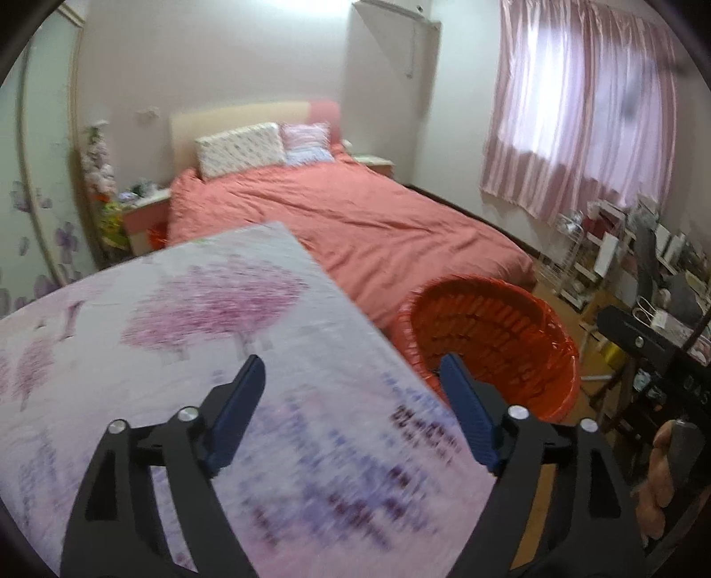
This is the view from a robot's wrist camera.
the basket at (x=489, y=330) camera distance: 17.4 inches
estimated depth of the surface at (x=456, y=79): 80.2 inches
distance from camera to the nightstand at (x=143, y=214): 56.5 inches
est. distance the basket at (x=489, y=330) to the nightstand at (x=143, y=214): 81.6 inches
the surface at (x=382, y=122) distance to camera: 95.7 inches
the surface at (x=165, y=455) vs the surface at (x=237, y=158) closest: the surface at (x=165, y=455)
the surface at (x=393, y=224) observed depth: 45.8 inches
